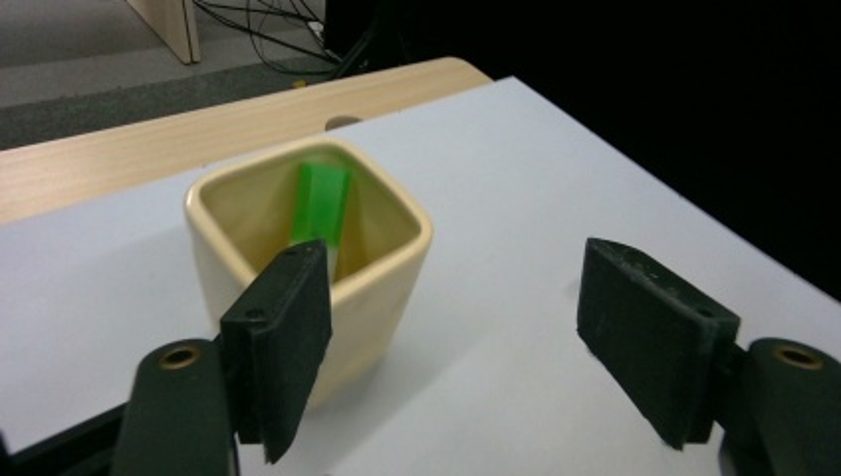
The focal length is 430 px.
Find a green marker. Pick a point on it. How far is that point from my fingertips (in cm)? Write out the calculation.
Where the fingertips would meet: pixel (456, 266), depth ≈ 11.4 cm
Green marker: pixel (324, 203), depth ≈ 20.2 cm
Forward = object depth - fingertip depth = 20.2 - 11.4 = 8.8 cm
Right of the fingertips ≈ -5.5 cm
Down from the fingertips ≈ -2.4 cm
Distance = √(forward² + right² + down²) = √(8.8² + (-5.5)² + (-2.4)²) = 10.7 cm
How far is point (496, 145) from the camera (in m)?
0.447
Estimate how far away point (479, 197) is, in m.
0.389
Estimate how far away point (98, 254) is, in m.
0.266
